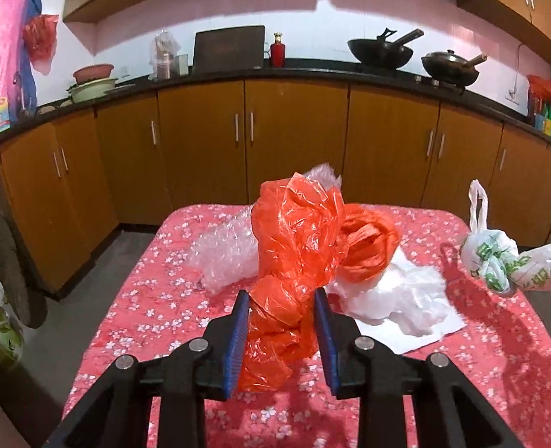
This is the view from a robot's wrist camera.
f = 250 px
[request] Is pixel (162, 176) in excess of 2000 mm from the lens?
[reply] no
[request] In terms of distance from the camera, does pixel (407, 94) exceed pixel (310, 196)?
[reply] yes
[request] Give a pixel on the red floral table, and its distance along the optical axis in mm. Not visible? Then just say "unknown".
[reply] (153, 303), 245 mm
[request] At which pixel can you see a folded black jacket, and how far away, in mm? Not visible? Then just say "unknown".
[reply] unknown
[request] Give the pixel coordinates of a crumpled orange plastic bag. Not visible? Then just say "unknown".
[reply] (300, 229)
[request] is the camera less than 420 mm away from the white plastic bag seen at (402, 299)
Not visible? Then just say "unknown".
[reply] yes
